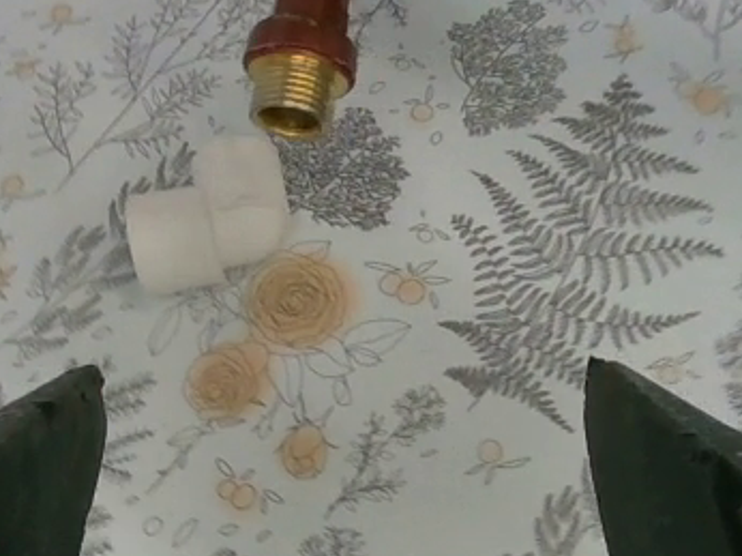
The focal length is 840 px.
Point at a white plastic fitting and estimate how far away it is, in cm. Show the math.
Position in the image: (206, 226)
Opposite edges: (134, 258), (281, 174)
Apparent span = sqrt((281 - 134)^2 + (258 - 174)^2) = 169 px
True span: about 6.1 cm
Depth = focal length * true span / apparent span = 840 * 6.1 / 169 = 30.3 cm
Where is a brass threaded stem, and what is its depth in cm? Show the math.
Position in the image: (297, 86)
Opposite edges: (254, 94), (342, 94)
Apparent span = 342 - 254 = 88 px
True span: about 2.1 cm
Depth = focal length * true span / apparent span = 840 * 2.1 / 88 = 20.0 cm
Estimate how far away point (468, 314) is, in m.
0.32
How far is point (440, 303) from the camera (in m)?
0.32
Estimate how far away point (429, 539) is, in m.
0.28
